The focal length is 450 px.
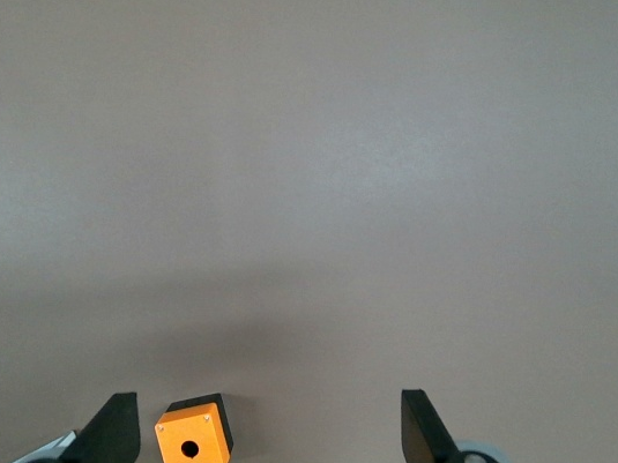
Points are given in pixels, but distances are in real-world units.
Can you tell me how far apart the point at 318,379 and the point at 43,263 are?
0.399 m

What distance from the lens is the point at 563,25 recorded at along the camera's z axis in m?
0.559

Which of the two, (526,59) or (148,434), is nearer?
(526,59)

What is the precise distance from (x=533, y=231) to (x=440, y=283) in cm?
13.5

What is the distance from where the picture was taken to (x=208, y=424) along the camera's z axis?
537mm

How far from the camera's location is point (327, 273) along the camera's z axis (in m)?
0.582

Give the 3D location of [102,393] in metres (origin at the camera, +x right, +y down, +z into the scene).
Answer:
(-0.281, 0.220, 0.597)

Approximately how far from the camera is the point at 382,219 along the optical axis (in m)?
0.577

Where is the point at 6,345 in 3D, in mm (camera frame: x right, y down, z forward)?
(-413, 156, 595)

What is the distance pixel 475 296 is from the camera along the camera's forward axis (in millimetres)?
581

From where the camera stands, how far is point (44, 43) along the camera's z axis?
0.572 m

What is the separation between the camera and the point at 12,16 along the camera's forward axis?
0.571 metres

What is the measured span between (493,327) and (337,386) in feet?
0.713

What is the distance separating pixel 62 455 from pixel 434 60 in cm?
57.3

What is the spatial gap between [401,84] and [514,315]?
1.085 ft

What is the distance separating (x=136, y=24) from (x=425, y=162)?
1.346ft

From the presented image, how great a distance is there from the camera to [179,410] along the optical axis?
57.0 centimetres

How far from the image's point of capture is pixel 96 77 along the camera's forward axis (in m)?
0.574

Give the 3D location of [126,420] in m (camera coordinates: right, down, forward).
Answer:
(-0.057, 0.059, 0.137)
